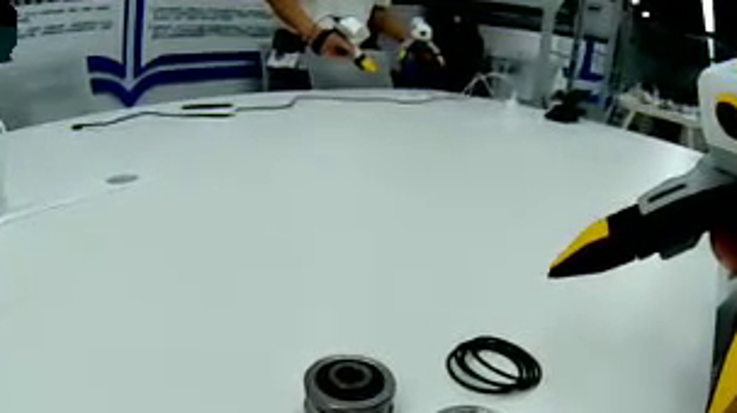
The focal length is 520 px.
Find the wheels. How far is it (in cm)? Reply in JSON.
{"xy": [349, 394], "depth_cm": 22.3}
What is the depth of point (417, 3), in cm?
272.4
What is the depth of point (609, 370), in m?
0.293
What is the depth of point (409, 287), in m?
0.362
